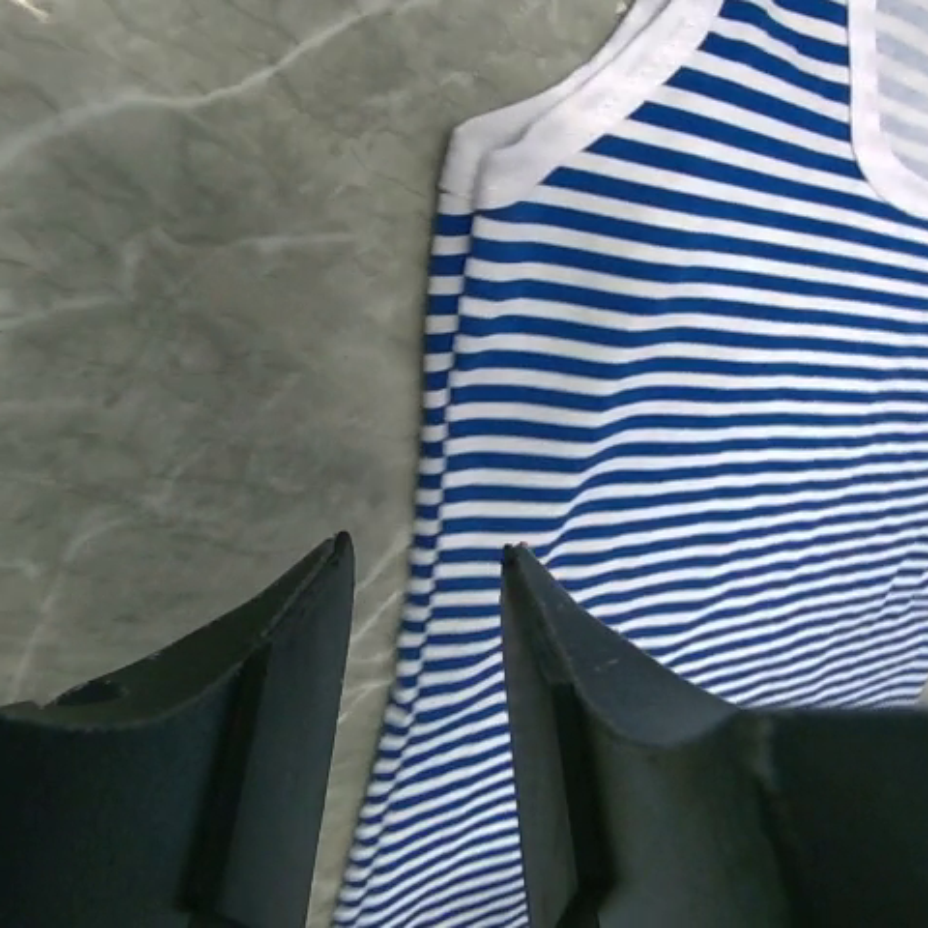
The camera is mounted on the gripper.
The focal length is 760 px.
- distance from fingertips to the fabric at (x=753, y=366): 16.5 centimeters
